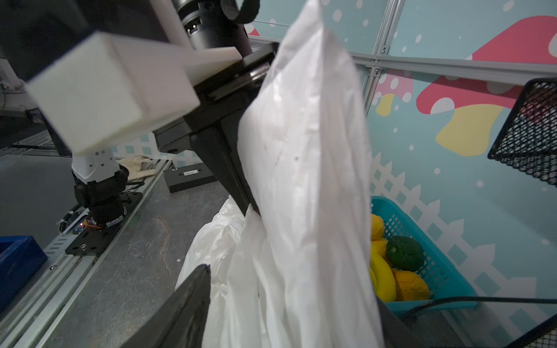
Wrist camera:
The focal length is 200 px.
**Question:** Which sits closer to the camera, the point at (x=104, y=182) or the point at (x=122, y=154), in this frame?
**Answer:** Out of the point at (x=104, y=182) and the point at (x=122, y=154), closest to the camera is the point at (x=104, y=182).

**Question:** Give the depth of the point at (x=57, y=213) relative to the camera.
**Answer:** The z-distance from the camera to the point at (x=57, y=213) is 20.2 inches.

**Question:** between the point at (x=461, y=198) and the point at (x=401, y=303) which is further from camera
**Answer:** Depth comparison of the point at (x=461, y=198) and the point at (x=401, y=303): the farther is the point at (x=461, y=198).

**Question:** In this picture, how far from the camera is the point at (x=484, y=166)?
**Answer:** The camera sees the point at (x=484, y=166) at a depth of 15.0 inches.

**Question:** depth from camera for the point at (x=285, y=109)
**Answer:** In this image, the depth of the point at (x=285, y=109) is roughly 2.1 inches.

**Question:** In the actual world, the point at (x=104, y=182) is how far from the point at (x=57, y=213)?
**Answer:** The distance from the point at (x=104, y=182) to the point at (x=57, y=213) is 9.5 inches.

